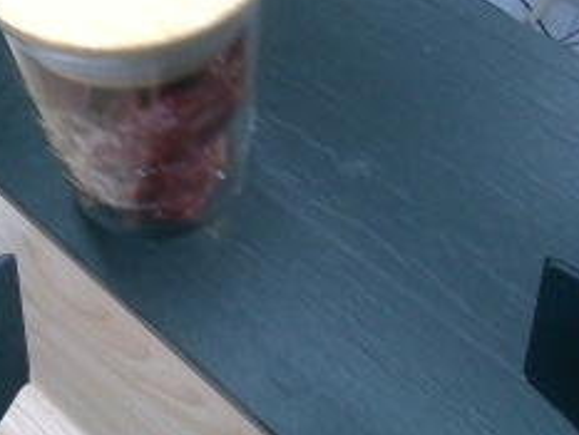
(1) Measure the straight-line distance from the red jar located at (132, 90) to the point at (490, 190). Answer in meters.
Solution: 0.125m
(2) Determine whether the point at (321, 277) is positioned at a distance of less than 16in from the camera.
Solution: yes
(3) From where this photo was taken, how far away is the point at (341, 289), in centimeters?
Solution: 16.5cm
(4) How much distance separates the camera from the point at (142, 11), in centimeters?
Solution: 10.1cm
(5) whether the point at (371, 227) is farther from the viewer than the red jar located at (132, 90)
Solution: yes
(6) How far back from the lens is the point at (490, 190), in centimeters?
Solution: 18.7cm
